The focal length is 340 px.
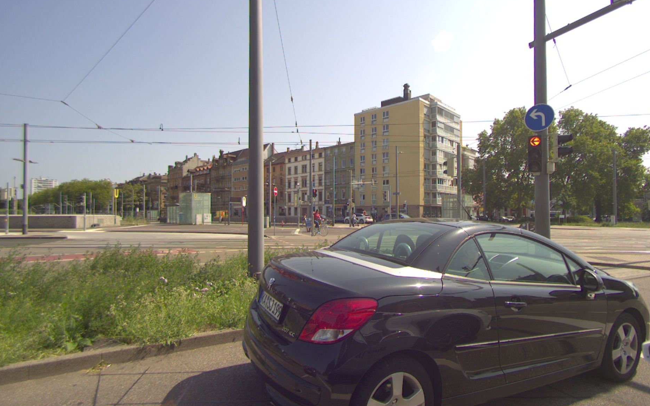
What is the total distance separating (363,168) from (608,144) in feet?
138

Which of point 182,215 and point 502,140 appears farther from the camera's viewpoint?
point 502,140

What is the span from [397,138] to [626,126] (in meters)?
43.4

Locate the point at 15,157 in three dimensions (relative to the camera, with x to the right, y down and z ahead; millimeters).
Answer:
(-20198, -2857, 22555)

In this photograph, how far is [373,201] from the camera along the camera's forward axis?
236 ft

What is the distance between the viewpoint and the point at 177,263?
241 inches

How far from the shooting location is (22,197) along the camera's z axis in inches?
905

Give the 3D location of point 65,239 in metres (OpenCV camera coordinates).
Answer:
(-13.91, 1.88, 18.48)

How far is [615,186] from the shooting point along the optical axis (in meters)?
59.0

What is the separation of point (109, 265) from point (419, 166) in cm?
6368

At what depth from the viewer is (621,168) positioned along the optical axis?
58.7 meters

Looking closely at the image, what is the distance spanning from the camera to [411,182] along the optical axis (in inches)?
2587

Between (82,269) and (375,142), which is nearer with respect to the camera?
(82,269)

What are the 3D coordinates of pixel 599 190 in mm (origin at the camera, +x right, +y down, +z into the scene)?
(52616, -2408, 65913)

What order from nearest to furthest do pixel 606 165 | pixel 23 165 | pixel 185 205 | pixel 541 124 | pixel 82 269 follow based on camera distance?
pixel 82 269, pixel 541 124, pixel 23 165, pixel 185 205, pixel 606 165

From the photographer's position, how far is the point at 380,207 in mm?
70583

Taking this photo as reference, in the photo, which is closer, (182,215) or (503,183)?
(182,215)

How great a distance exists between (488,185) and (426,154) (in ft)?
41.6

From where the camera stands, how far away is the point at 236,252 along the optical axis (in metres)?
7.83

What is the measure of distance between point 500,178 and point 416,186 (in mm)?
16919

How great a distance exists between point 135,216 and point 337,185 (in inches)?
1640

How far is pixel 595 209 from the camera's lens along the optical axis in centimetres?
6633

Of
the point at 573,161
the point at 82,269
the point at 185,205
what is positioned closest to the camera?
the point at 82,269
